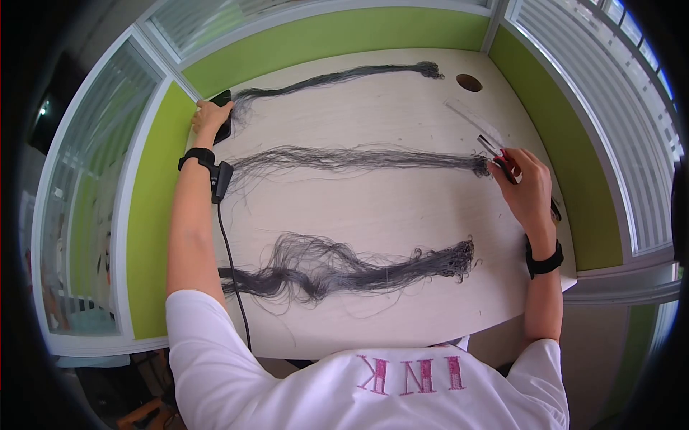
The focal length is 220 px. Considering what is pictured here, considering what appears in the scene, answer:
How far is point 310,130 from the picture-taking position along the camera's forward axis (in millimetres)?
366

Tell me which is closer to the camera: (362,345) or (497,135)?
(362,345)

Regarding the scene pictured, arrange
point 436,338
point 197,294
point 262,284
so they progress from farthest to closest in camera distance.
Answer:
point 262,284 > point 436,338 > point 197,294

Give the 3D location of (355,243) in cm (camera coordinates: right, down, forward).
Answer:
(0.1, 4.6, 31.2)

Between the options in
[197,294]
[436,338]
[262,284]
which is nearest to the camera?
[197,294]

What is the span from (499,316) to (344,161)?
1.158 feet

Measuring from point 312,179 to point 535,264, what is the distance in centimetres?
35.8

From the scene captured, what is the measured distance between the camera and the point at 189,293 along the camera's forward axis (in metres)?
0.162

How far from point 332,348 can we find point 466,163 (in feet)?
1.179

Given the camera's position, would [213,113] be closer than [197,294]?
No

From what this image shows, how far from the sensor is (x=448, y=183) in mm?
323

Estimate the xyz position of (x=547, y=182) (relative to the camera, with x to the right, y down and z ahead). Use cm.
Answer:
(24.3, -3.6, 19.6)

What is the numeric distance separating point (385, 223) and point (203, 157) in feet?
0.971

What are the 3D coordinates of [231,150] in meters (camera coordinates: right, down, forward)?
(-0.243, -0.122, 0.378)

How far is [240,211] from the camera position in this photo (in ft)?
1.125

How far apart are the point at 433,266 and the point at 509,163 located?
0.606 ft

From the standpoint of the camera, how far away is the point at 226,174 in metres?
0.328

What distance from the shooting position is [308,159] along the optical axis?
1.157ft

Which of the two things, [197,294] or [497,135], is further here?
[497,135]

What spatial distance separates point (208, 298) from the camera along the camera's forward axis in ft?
0.579

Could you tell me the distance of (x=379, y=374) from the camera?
8.13 inches

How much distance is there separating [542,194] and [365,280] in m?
0.264

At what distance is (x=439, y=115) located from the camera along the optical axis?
356 millimetres
